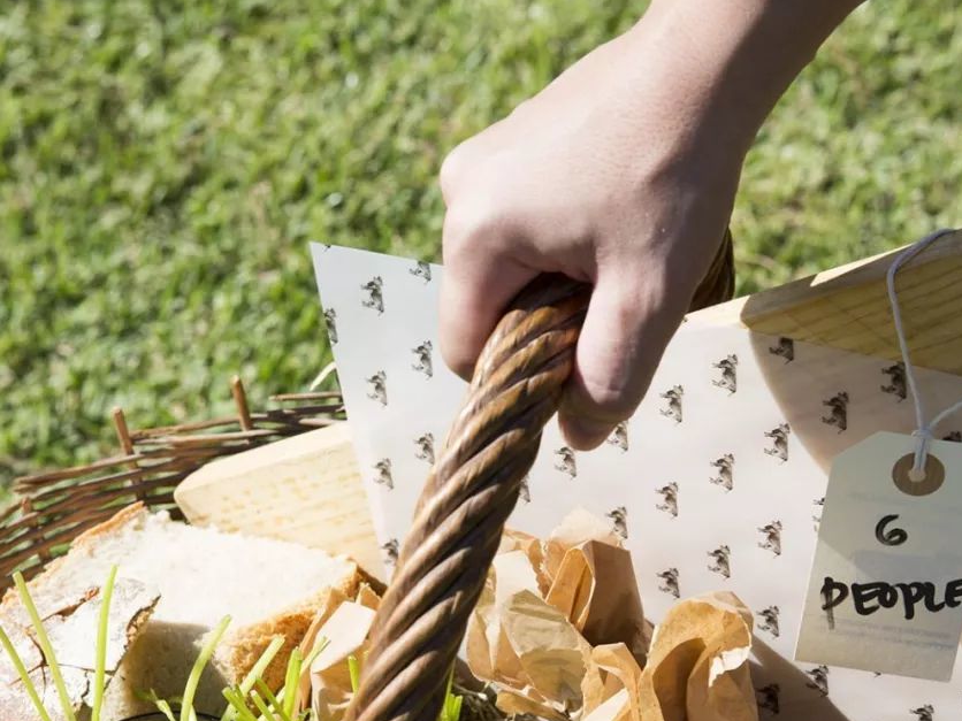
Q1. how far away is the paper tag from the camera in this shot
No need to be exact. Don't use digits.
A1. nine hundred seventy-two millimetres

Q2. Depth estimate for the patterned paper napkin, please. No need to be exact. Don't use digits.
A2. one thousand thirty-seven millimetres

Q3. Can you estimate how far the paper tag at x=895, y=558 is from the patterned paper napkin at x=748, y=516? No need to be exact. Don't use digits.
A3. eighty-five millimetres

